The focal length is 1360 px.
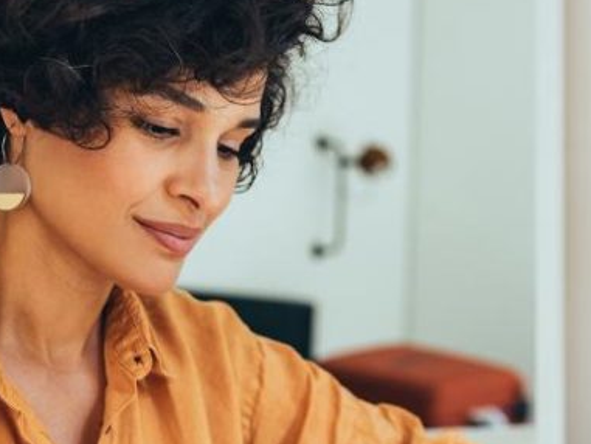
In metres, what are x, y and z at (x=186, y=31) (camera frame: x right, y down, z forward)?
(-0.09, -0.16, 1.18)

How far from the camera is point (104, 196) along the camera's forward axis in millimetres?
1191

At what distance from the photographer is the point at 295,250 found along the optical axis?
2329 millimetres

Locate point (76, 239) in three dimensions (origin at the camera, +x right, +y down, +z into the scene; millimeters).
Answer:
(-197, 16, 1219)

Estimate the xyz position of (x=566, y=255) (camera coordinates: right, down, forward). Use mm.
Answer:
(429, 54, 2235)

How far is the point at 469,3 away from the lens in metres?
2.21

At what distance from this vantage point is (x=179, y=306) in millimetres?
1489

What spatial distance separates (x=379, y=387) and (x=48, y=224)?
1156mm

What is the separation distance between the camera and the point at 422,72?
2228 mm

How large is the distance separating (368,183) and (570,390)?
46 cm

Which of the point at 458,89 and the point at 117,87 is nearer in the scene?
the point at 117,87

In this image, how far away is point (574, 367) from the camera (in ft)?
7.34

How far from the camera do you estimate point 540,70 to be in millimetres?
2183

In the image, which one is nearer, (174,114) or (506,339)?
(174,114)

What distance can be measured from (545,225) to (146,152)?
3.70 ft

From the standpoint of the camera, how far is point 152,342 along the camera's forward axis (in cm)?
136

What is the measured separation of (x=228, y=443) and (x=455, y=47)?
983 millimetres

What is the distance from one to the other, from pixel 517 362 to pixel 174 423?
0.98 m

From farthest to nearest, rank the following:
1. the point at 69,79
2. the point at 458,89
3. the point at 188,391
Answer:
1. the point at 458,89
2. the point at 188,391
3. the point at 69,79

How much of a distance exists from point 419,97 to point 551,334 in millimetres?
429

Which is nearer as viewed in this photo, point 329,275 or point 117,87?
point 117,87

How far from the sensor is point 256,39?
1.20m

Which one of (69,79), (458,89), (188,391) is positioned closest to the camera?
(69,79)
